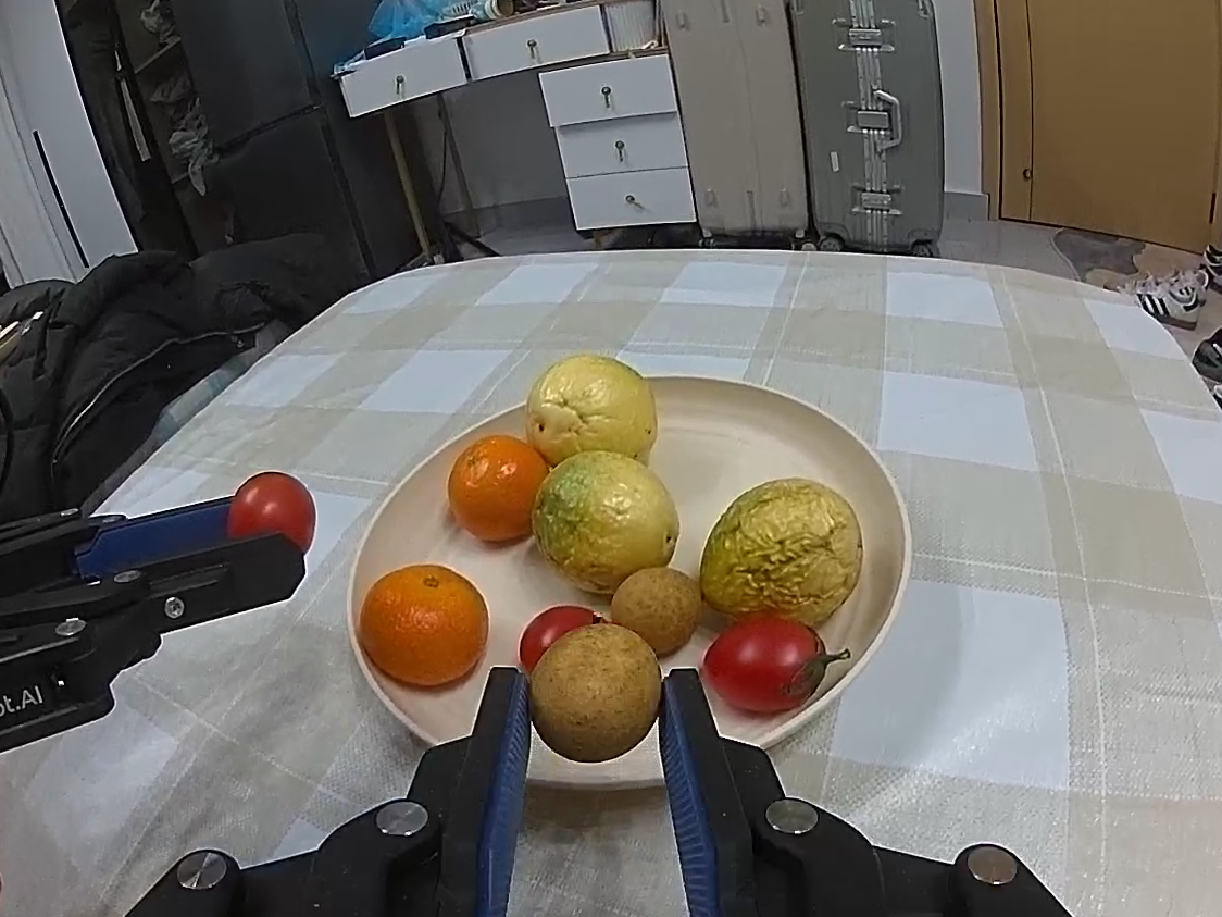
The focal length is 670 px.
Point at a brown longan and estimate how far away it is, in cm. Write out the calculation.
Location: (595, 691)
Opposite edges: (566, 635), (625, 753)
Size in pixels = √((625 − 566)² + (753 − 635)²) = 132 px
True size ≈ 2.3 cm
Depth = focal length × true size ÷ size in pixels = 670 × 2.3 ÷ 132 = 11.7 cm
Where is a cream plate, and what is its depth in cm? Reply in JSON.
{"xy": [874, 473], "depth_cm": 22.3}
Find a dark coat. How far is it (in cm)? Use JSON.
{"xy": [147, 352], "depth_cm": 66.0}
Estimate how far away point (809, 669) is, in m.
0.170
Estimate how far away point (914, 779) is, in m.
0.163
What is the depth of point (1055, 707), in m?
0.166
